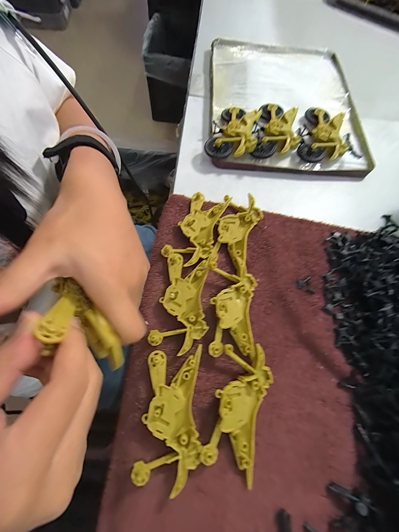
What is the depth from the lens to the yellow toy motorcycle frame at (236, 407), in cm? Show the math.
Edges: (262, 348), (239, 469)
True span parallel to the image plane ≈ 11.0 cm
Apparent span = √((262 - 239)² + (469 - 348)²) = 123 px
Focal length ≈ 220 px
Depth = focal length · true span / apparent span = 220 · 11.0 / 123 = 19.7 cm
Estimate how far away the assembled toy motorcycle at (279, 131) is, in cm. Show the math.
Edges: (271, 103), (271, 155)
True span parallel to the image plane ≈ 7.6 cm
Apparent span = 155 - 103 = 52 px
Depth = focal length · true span / apparent span = 220 · 7.6 / 52 = 32.2 cm
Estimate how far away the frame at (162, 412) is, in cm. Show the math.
Edges: (198, 346), (175, 497)
True span parallel to the image plane ≈ 13.4 cm
Apparent span = √((198 - 175)² + (497 - 346)²) = 153 px
Depth = focal length · true span / apparent span = 220 · 13.4 / 153 = 19.3 cm
